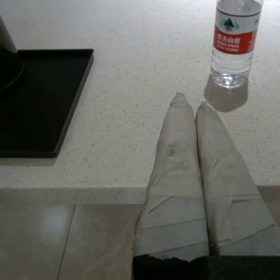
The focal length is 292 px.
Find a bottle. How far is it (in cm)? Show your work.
Location: (237, 30)
Opposite edges: (214, 27), (257, 31)
Apparent size = sqrt((257 - 214)**2 + (31 - 27)**2) = 43 px
Physical size ~ 5.8 cm
Depth = focal length * physical size / apparent size = 292 * 5.8 / 43 = 39.4 cm
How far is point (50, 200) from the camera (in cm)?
34.8
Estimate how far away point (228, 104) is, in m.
0.43
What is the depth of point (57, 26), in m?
0.61
